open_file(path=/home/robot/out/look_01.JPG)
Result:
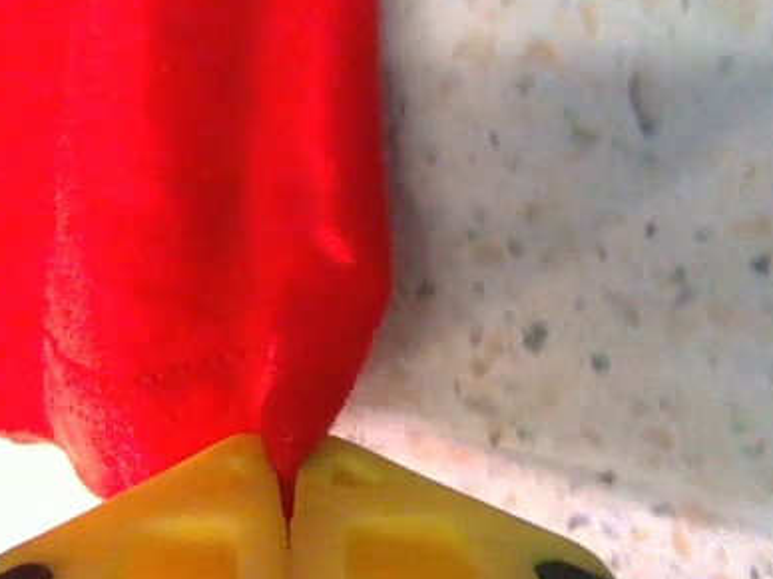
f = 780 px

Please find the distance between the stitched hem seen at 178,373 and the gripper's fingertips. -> 0.7 in
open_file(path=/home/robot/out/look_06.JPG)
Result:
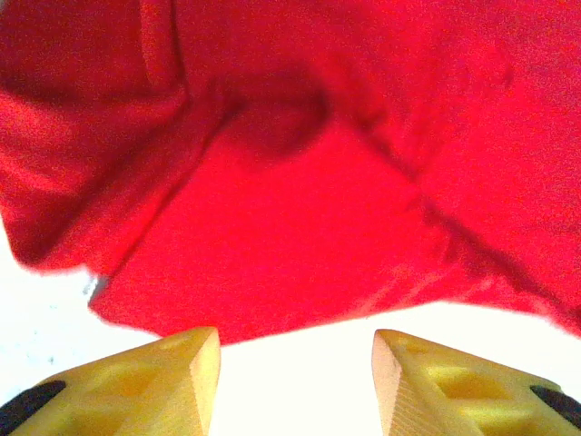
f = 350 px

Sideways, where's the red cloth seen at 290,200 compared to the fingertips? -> Left by 0.1 in
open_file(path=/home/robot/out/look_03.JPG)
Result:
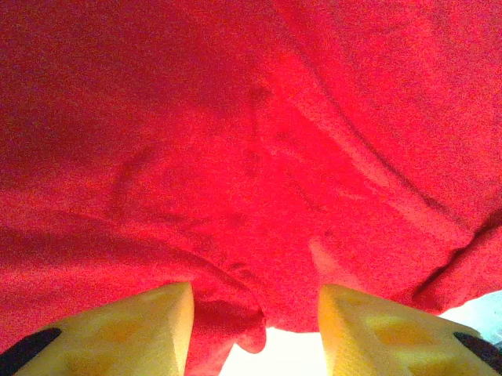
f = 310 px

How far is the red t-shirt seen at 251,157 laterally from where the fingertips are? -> Left by 0.1 in
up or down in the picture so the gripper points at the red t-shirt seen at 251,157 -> Up
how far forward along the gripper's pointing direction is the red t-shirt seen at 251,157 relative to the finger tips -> 3.2 in
